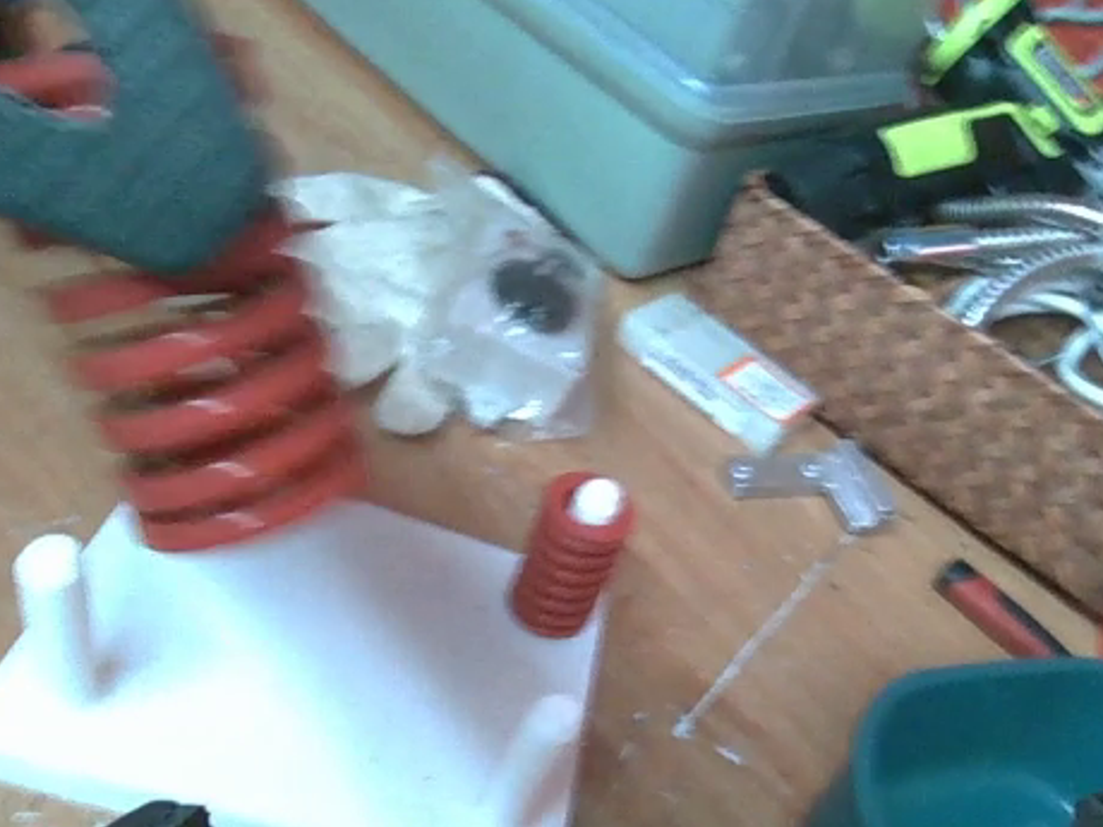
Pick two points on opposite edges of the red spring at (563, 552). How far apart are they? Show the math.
True size ~ 2.8 cm
Edges: (530, 538), (611, 574)
Size in the image = sqrt((611 - 530)**2 + (574 - 538)**2) = 89 px
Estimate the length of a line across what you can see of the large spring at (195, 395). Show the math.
True size ~ 2.8 cm
Edges: (101, 431), (325, 346)
Size in the image = sqrt((325 - 101)**2 + (431 - 346)**2) = 240 px
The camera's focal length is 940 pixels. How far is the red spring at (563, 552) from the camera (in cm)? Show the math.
Depth = focal length * true size / size in the image = 940 * 2.8 / 89 = 29.6 cm
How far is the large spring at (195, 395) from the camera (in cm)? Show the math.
Depth = focal length * true size / size in the image = 940 * 2.8 / 240 = 11.0 cm
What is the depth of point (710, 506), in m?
0.411
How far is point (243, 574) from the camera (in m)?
0.289
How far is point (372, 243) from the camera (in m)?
0.439
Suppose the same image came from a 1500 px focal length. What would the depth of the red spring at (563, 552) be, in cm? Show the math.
Depth = focal length * true size / size in the image = 1500 * 2.8 / 89 = 47.2 cm
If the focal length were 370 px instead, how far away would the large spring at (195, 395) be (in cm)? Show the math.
Depth = focal length * true size / size in the image = 370 * 2.8 / 240 = 4.3 cm
